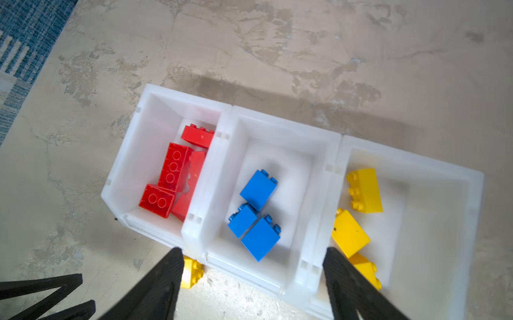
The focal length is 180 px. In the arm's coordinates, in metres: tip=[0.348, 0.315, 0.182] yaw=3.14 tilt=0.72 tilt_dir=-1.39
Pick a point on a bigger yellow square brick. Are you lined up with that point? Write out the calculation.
Bigger yellow square brick: at (351, 239)
Going straight down, the gripper lands at: (268, 228)
Gap right in the image ≈ 0.092 m
Gap up in the image ≈ -0.011 m
Image right, in the arm's axes = (cos(yaw), sin(yaw)) = (cos(3.14), sin(3.14)) = (-1.000, 0.002)
Image up, in the arm's axes = (-sin(yaw), cos(yaw)) = (-0.002, -1.000)
Move = gap right * image right + gap up * image up = 0.092 * (-1.000, 0.002) + (-0.011) * (-0.002, -1.000) = (-0.092, 0.011) m
Target = tip + move = (0.348, 0.315) + (-0.092, 0.011) = (0.256, 0.326) m
Distance to move = sqrt((-0.092)^2 + 0.011^2) = 0.093 m
Lined up (within 0.02 m)? 0.093 >= 0.02, so no
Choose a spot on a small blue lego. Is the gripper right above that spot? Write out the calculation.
Small blue lego: at (259, 189)
Going straight down, the gripper lands at: (268, 228)
Gap right in the image ≈ -0.011 m
Gap up in the image ≈ 0.043 m
Image right, in the arm's axes = (cos(yaw), sin(yaw)) = (cos(3.14), sin(3.14)) = (-1.000, 0.002)
Image up, in the arm's axes = (-sin(yaw), cos(yaw)) = (-0.002, -1.000)
Move = gap right * image right + gap up * image up = -0.011 * (-1.000, 0.002) + 0.043 * (-0.002, -1.000) = (0.011, -0.043) m
Target = tip + move = (0.348, 0.315) + (0.011, -0.043) = (0.359, 0.272) m
Distance to move = sqrt(0.011^2 + (-0.043)^2) = 0.044 m
Lined up (within 0.02 m)? 0.044 >= 0.02, so no
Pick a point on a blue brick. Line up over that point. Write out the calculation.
Blue brick: at (243, 219)
Going straight down, the gripper lands at: (268, 228)
Gap right in the image ≈ -0.028 m
Gap up in the image ≈ 0.011 m
Image right, in the arm's axes = (cos(yaw), sin(yaw)) = (cos(3.14), sin(3.14)) = (-1.000, 0.002)
Image up, in the arm's axes = (-sin(yaw), cos(yaw)) = (-0.002, -1.000)
Move = gap right * image right + gap up * image up = -0.028 * (-1.000, 0.002) + 0.011 * (-0.002, -1.000) = (0.028, -0.011) m
Target = tip + move = (0.348, 0.315) + (0.028, -0.011) = (0.376, 0.304) m
Distance to move = sqrt(0.028^2 + (-0.011)^2) = 0.030 m
Lined up already (within 0.02 m)? 0.030 >= 0.02, so no
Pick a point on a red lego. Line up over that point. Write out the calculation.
Red lego: at (157, 200)
Going straight down, the gripper lands at: (268, 228)
Gap right in the image ≈ -0.160 m
Gap up in the image ≈ 0.033 m
Image right, in the arm's axes = (cos(yaw), sin(yaw)) = (cos(3.14), sin(3.14)) = (-1.000, 0.002)
Image up, in the arm's axes = (-sin(yaw), cos(yaw)) = (-0.002, -1.000)
Move = gap right * image right + gap up * image up = -0.160 * (-1.000, 0.002) + 0.033 * (-0.002, -1.000) = (0.160, -0.033) m
Target = tip + move = (0.348, 0.315) + (0.160, -0.033) = (0.508, 0.282) m
Distance to move = sqrt(0.160^2 + (-0.033)^2) = 0.163 m
Lined up already (within 0.02 m)? 0.163 >= 0.02, so no
